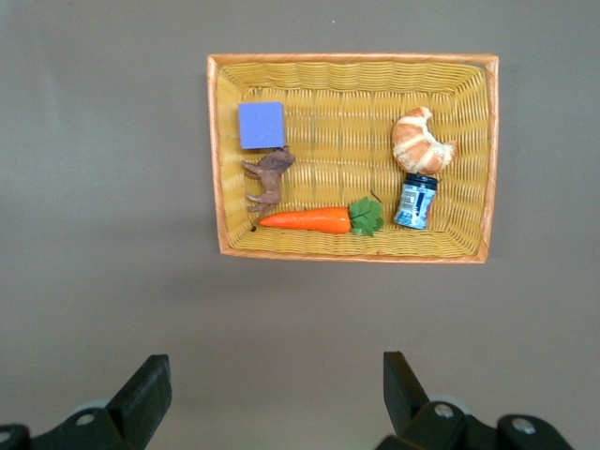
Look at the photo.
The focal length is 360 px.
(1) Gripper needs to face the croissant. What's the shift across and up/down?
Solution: 0.181 meters to the right / 0.121 meters up
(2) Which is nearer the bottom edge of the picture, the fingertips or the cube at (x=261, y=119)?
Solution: the fingertips
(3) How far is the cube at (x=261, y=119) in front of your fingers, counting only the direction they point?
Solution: 0.353 meters
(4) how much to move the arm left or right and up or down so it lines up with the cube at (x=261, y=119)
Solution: 0.042 meters to the left / 0.166 meters up
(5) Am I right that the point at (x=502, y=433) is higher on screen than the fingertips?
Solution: no
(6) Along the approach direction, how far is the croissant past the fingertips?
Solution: 0.364 meters
